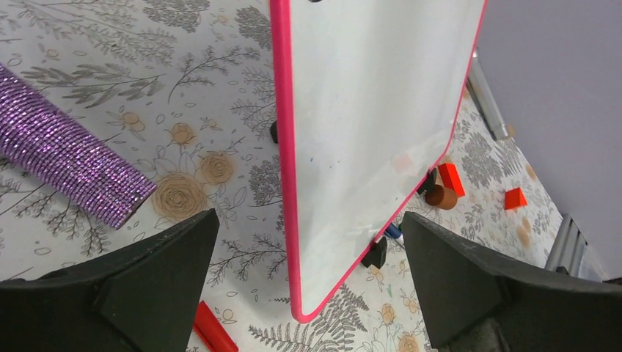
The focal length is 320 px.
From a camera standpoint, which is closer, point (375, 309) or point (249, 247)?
point (249, 247)

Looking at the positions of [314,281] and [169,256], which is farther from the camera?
[314,281]

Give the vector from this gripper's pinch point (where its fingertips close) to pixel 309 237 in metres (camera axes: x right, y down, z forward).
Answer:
(0.000, 0.015, 0.038)

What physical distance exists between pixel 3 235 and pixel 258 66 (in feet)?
0.82

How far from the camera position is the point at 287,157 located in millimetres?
146

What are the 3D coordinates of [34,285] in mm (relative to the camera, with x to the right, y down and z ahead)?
(-54, 21, 61)

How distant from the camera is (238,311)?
0.752 ft

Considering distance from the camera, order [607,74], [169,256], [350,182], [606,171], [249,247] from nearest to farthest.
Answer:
[169,256] → [350,182] → [249,247] → [607,74] → [606,171]

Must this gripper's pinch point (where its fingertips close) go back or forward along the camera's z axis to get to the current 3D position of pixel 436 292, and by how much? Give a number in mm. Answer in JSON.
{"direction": "back", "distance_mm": 40}

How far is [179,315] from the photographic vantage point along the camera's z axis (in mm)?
109

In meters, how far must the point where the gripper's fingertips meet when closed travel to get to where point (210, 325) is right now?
0.12

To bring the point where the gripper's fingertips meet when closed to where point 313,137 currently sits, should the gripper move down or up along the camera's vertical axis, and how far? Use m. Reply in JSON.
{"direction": "up", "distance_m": 0.039}

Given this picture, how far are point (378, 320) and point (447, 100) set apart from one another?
0.831 ft

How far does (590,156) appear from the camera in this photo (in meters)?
0.65

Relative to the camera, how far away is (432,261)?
0.11 m

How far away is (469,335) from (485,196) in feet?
1.64

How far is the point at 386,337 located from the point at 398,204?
130mm

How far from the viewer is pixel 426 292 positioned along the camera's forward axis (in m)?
0.12

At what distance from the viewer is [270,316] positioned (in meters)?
0.24

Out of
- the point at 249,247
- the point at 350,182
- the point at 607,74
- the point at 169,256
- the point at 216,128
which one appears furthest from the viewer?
the point at 607,74

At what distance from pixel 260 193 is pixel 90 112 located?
140 mm

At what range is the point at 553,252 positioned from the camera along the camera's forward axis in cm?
59.0

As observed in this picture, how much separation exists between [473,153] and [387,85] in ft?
1.39

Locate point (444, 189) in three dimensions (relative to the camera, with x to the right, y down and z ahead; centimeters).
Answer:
(16.9, 1.3, 40.3)

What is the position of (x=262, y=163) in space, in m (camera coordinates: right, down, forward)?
(-0.047, -0.014, 0.292)

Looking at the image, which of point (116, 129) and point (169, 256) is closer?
point (169, 256)

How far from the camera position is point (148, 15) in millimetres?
284
